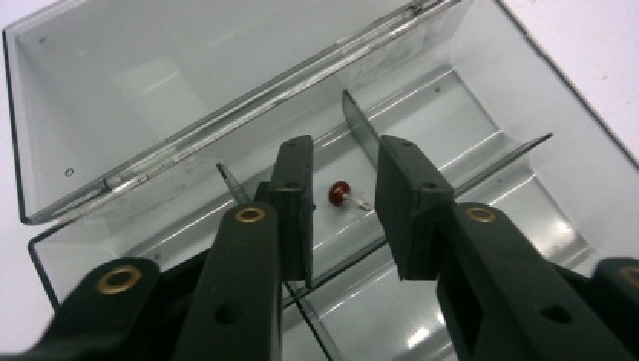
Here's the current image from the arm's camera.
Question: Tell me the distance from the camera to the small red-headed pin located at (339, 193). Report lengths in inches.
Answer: I'd say 6.0 in.

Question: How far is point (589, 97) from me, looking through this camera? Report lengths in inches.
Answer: Depth: 6.4 in.

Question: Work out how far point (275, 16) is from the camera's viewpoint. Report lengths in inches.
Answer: Depth: 6.9 in.

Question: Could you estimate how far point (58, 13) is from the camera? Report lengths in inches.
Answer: Looks like 6.9 in.

